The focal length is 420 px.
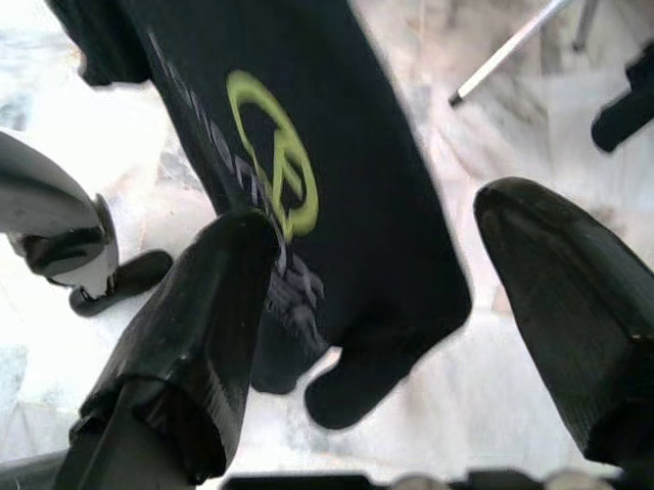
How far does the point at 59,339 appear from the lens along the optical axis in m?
0.739

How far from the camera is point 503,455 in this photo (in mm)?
750

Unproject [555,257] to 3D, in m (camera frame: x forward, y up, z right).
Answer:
(0.072, -0.003, 0.040)

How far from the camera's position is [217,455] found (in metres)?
0.068

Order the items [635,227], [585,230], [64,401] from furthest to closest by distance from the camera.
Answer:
[635,227] → [64,401] → [585,230]

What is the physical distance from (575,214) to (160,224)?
2.763 feet

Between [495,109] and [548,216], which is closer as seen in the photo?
[548,216]

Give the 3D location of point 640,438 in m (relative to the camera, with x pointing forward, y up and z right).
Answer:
(0.062, -0.030, 0.047)

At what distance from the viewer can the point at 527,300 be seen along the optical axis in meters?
0.083

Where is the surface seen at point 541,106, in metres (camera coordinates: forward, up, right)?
(1.047, 0.339, 0.548)

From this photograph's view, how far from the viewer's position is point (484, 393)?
2.574 feet

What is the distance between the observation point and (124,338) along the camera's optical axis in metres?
0.065

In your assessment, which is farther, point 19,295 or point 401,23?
point 401,23

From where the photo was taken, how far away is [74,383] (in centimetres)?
71.8

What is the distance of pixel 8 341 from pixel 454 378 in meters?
0.817

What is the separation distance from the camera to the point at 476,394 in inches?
30.77

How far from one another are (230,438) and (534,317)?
0.061 meters

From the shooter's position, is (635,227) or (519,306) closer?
(519,306)

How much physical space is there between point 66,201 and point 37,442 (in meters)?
0.530

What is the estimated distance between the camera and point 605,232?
71mm

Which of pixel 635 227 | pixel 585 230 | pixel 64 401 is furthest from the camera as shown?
pixel 635 227

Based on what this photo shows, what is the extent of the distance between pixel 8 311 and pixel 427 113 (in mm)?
962

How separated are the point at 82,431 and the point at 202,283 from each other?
29mm
